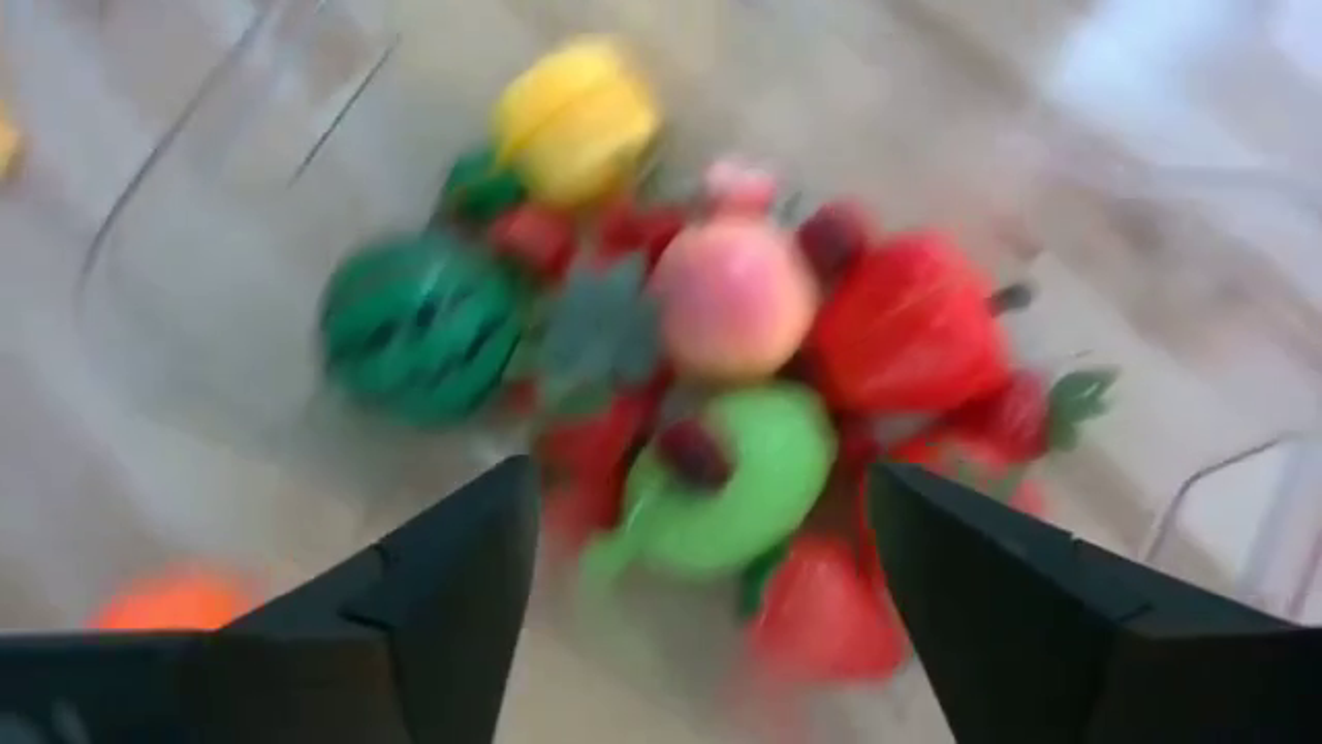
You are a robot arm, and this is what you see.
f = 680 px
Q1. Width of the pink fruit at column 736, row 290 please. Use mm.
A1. 51 mm.

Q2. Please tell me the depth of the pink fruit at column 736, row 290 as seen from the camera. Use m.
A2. 0.209 m.

